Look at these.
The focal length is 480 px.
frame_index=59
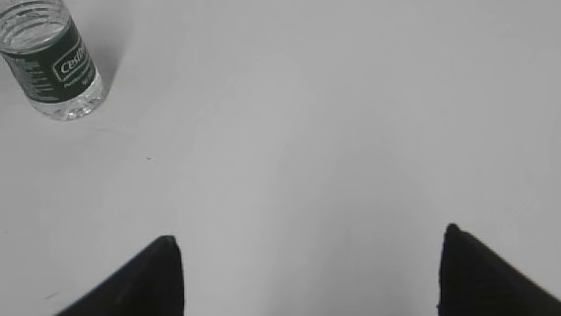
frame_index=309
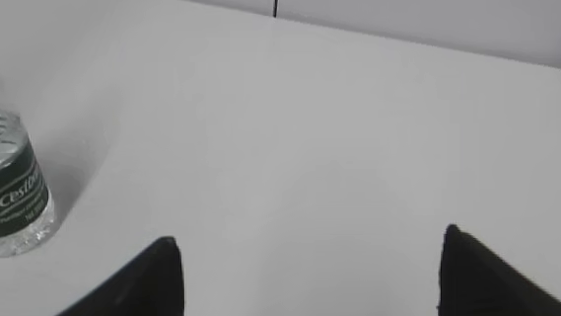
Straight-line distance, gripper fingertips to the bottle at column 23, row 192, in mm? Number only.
251
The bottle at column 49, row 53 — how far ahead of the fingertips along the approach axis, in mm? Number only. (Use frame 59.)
257
